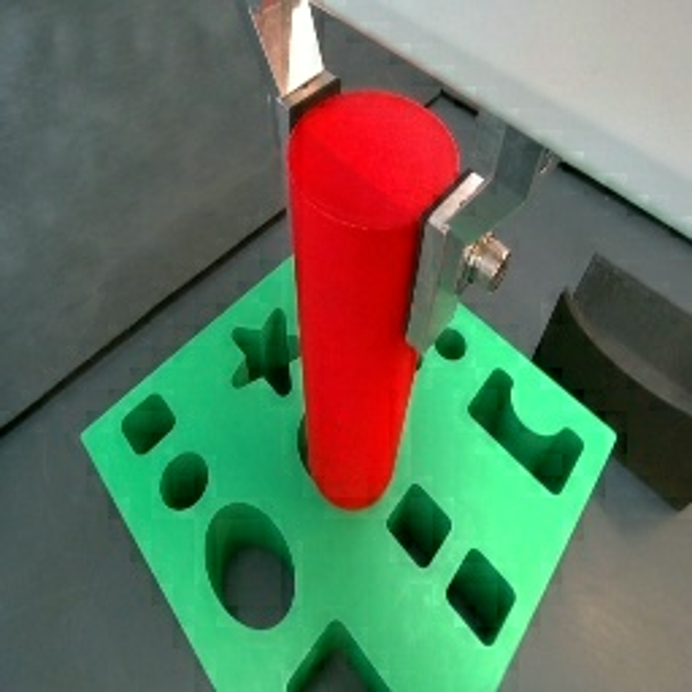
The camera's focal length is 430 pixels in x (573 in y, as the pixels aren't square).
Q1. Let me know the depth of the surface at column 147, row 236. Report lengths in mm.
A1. 352 millimeters

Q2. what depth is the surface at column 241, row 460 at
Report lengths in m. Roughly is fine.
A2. 0.24 meters

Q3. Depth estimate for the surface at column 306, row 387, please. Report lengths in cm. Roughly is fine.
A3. 17 centimeters

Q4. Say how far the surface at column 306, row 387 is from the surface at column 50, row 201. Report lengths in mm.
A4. 258 millimeters

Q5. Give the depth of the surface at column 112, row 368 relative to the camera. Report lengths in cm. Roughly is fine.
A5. 33 centimeters

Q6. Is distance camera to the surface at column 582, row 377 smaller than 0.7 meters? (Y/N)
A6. Y

